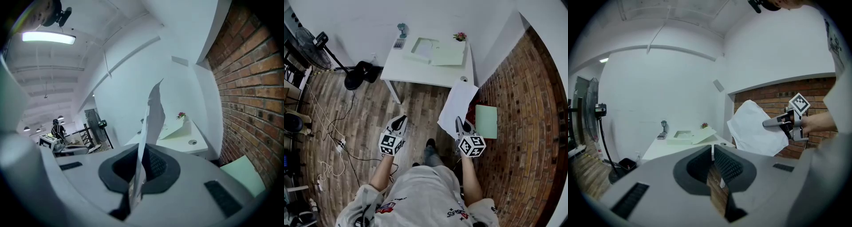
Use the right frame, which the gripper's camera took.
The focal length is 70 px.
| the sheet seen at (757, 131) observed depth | 229 mm |
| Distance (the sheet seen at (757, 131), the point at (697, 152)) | 251 mm |
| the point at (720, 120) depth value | 1165 mm |
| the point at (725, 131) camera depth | 1125 mm |
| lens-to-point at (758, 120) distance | 244 mm |
